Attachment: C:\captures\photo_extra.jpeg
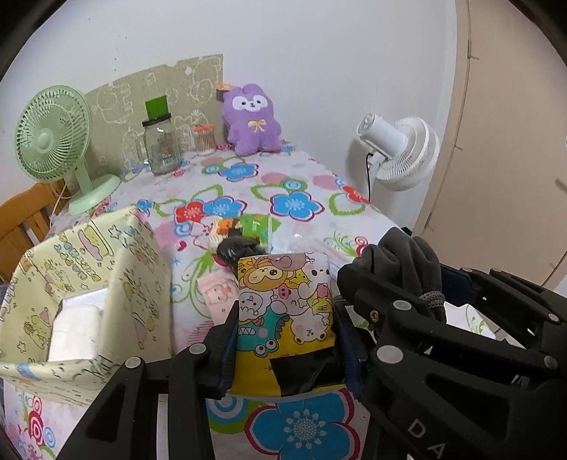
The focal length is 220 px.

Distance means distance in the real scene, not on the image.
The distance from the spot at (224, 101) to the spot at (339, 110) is 0.407m.
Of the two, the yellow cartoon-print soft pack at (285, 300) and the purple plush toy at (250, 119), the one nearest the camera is the yellow cartoon-print soft pack.
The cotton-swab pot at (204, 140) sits 0.528m from the camera.
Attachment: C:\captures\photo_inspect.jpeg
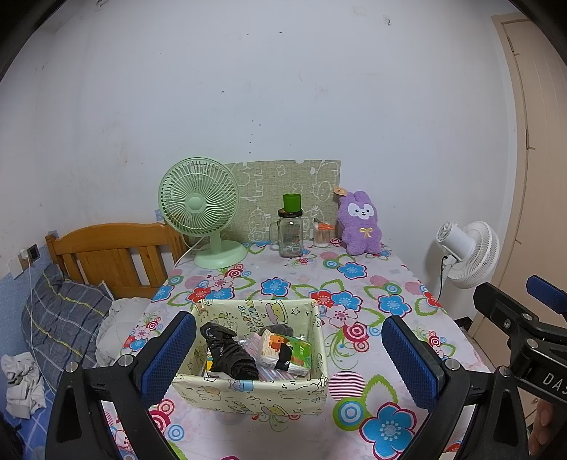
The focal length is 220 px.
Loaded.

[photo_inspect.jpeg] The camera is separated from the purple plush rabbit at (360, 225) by 0.678m.
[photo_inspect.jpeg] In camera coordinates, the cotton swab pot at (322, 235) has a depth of 0.736m.
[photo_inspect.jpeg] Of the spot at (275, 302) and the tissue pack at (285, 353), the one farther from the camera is the spot at (275, 302).
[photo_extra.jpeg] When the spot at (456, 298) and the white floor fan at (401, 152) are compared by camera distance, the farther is the white floor fan at (401, 152).
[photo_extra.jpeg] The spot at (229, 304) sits 0.200m from the camera.
